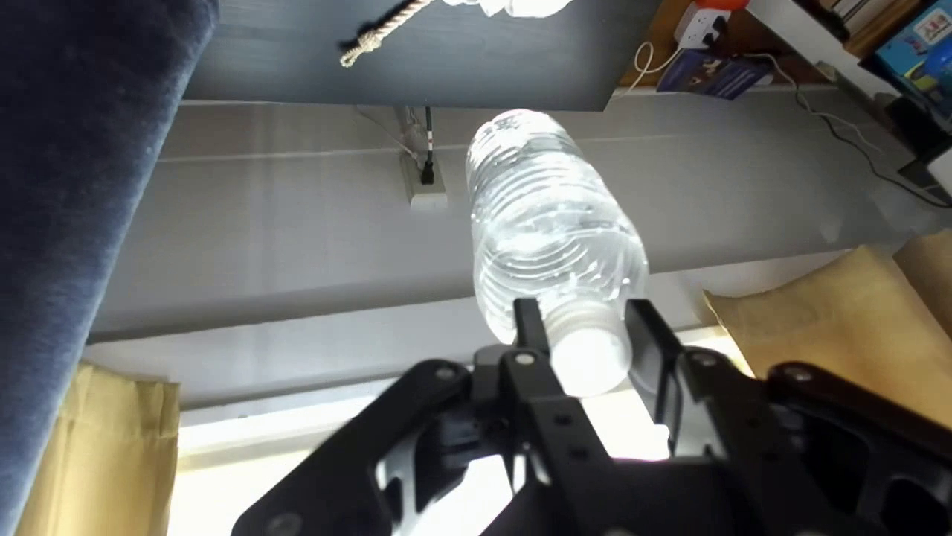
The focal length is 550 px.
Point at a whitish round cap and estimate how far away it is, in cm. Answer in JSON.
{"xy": [593, 364], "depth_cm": 15.7}
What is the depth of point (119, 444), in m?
0.628
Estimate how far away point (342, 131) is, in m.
1.064
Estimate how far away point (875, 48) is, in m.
1.232
